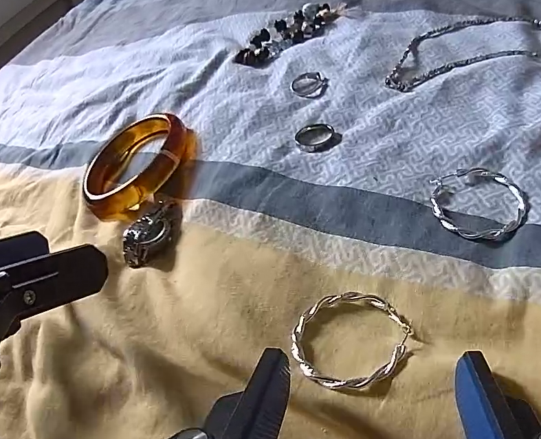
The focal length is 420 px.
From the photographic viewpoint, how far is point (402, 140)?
191 mm

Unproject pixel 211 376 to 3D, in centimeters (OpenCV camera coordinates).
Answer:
(-2.2, 5.3, 14.0)

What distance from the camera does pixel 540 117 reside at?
0.548 feet

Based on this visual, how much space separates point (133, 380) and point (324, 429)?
7.5cm

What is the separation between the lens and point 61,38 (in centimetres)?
68.6

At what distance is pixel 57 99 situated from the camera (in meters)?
0.435

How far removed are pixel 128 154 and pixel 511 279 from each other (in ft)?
0.779

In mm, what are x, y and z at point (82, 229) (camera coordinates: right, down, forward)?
(-113, 4, 236)

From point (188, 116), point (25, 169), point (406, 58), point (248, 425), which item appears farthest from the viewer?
point (25, 169)

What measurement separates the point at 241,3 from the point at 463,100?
301mm

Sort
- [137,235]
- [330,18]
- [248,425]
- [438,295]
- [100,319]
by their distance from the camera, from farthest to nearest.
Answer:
[330,18], [137,235], [100,319], [438,295], [248,425]

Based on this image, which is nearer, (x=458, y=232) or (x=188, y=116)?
(x=458, y=232)

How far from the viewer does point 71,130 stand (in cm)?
34.6

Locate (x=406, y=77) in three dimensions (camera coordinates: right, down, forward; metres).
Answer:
(0.074, -0.082, 0.223)

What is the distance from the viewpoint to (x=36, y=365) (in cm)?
17.9

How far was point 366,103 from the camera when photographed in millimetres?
219

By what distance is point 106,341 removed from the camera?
16.7cm

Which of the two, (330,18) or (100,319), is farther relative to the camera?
(330,18)

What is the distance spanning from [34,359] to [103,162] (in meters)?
0.137

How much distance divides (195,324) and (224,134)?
11.8 centimetres

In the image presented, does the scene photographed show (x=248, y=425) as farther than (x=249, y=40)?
No

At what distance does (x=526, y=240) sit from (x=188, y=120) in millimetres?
209

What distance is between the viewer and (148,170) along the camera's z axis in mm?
230
